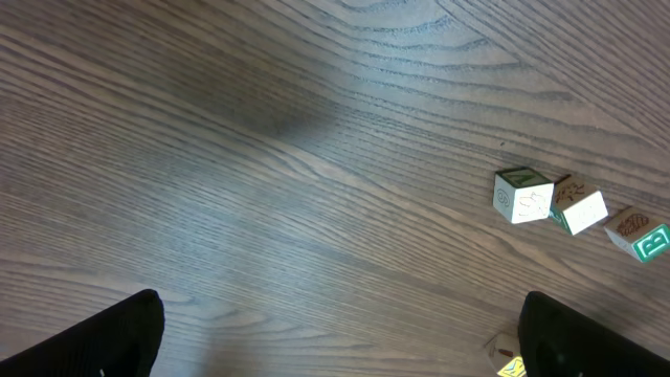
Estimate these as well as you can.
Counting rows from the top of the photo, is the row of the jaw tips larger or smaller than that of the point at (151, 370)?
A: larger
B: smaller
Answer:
B
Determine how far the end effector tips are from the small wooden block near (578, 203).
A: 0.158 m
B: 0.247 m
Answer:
B
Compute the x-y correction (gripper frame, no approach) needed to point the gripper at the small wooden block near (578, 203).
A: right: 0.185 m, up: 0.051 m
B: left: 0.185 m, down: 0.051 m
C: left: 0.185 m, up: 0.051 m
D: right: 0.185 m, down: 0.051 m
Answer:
D
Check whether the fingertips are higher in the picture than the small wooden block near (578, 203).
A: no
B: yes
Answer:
A
